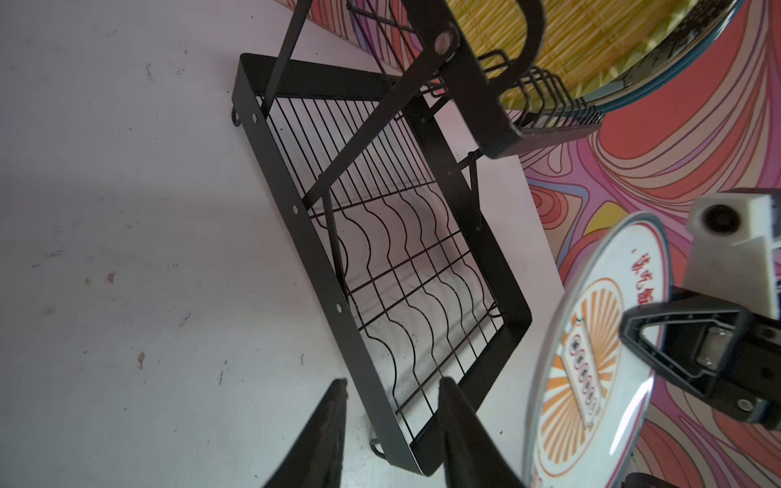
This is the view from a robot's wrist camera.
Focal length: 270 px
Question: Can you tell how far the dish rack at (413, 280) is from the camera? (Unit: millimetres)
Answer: 380

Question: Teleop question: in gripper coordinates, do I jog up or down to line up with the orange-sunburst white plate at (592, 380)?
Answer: down

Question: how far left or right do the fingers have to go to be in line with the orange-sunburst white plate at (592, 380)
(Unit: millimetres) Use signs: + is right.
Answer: 124

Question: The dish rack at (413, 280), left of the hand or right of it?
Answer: right

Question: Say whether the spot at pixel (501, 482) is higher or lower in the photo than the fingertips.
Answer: lower

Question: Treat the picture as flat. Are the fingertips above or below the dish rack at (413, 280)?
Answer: below

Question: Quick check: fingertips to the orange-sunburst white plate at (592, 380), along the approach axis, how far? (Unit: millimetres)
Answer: 51

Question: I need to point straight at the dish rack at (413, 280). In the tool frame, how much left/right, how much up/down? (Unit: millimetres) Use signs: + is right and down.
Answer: [32, 130]

